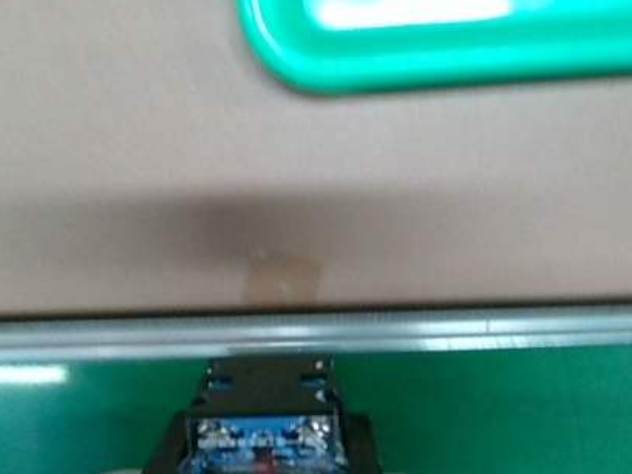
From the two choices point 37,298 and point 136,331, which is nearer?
point 136,331

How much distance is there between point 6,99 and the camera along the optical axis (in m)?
0.227

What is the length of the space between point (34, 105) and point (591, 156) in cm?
21.3

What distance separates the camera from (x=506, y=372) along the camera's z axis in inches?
7.69

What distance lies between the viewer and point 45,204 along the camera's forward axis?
0.234 meters

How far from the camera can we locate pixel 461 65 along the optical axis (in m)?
0.199

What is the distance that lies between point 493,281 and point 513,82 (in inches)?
3.02

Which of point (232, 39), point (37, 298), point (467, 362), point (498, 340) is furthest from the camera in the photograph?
point (37, 298)

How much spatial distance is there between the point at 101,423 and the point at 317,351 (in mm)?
72

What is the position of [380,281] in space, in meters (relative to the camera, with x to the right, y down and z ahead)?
(0.026, 0.018, 0.237)

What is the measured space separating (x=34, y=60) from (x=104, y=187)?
0.176 feet

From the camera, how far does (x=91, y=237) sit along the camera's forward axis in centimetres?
23.6

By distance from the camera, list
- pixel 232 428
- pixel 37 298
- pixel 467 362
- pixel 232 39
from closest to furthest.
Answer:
pixel 232 428 < pixel 467 362 < pixel 232 39 < pixel 37 298

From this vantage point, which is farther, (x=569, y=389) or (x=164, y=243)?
(x=164, y=243)

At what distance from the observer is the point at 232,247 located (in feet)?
0.774

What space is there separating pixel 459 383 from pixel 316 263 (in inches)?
2.85

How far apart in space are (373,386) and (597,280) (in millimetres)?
105

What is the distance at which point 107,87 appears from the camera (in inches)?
8.87

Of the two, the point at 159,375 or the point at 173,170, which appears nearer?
the point at 159,375

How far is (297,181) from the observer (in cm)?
23.0

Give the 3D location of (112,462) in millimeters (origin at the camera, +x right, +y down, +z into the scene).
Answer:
(-64, 71, 187)

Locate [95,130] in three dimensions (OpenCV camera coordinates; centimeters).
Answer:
(-8.5, -4.1, 22.8)

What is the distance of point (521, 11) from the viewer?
0.708 feet
